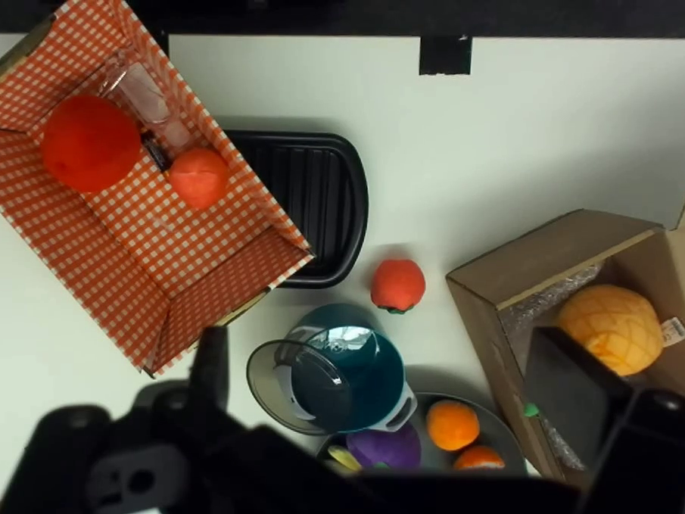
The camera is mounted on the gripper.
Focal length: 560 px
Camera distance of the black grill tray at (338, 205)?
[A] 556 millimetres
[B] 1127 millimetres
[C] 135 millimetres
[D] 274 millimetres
[A] 556 millimetres
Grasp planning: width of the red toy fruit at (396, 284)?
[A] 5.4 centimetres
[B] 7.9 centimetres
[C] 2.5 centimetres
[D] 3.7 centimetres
[A] 5.4 centimetres
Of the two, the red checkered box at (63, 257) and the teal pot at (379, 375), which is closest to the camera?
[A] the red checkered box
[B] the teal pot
[A] the red checkered box
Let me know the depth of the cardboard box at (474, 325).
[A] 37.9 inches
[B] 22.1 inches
[B] 22.1 inches
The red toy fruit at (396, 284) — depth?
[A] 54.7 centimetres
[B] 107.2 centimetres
[A] 54.7 centimetres
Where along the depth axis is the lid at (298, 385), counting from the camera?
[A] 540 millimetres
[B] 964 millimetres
[A] 540 millimetres
